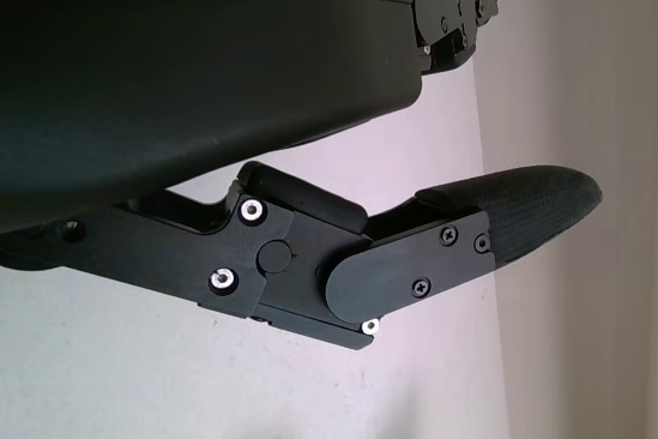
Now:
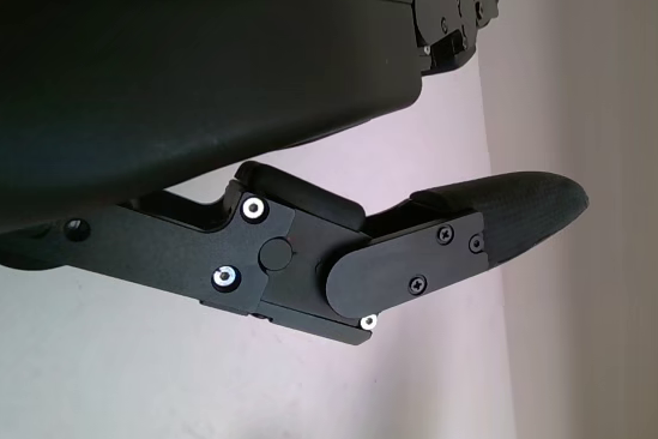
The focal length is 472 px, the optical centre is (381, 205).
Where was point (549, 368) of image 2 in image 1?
[540, 347]
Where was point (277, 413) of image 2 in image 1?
[268, 418]
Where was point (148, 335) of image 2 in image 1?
[138, 362]
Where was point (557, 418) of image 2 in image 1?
[548, 394]
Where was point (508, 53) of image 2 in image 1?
[503, 36]
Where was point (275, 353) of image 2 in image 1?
[265, 363]
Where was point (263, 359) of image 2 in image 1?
[253, 370]
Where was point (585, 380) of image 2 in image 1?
[575, 359]
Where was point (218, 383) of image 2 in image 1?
[209, 398]
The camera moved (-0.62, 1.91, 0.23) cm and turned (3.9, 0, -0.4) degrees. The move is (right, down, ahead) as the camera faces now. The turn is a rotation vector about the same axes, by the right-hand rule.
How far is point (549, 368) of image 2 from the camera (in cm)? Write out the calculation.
In image 1: (540, 347)
Lens distortion: small
Corrected for the turn = (540, 347) rotated by (-3.9, 0, 0.4) degrees = (543, 384)
Parallax in y = 384 - 368 = 16 px
Pixels from centre = 384 - 205 = 179 px
Depth = (focal length * move down - pixels from centre * move ahead) / parallax = (472 * 1.91 - 179 * 0.23) / 16 = (901.52 - 41.17) / 16 = 860.35 / 16 = 53.8 cm
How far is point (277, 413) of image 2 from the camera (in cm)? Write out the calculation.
In image 1: (268, 418)
Lens distortion: small
Corrected for the turn = (268, 418) rotated by (-3.9, 0, 0.4) degrees = (262, 457)
Parallax in y = 457 - 413 = 44 px
Pixels from centre = 457 - 205 = 252 px
Depth = (focal length * move down - pixels from centre * move ahead) / parallax = (472 * 1.91 - 252 * 0.23) / 44 = (901.52 - 57.96) / 44 = 843.56 / 44 = 19.2 cm
